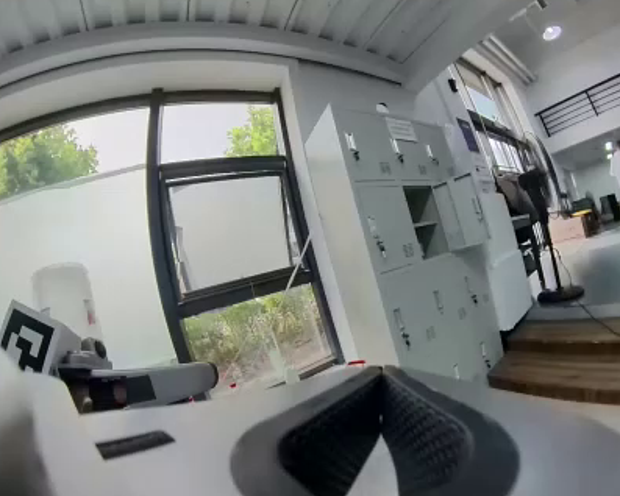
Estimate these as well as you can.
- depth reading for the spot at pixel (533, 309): 1.28 meters.
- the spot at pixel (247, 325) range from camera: 1.62 meters.
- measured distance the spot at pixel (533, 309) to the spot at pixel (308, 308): 1.81 meters.
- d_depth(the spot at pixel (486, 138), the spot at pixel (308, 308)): 1.23 meters.
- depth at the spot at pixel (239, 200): 1.71 meters.
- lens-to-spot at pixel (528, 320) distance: 1.28 meters.
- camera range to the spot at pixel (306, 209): 1.67 meters.
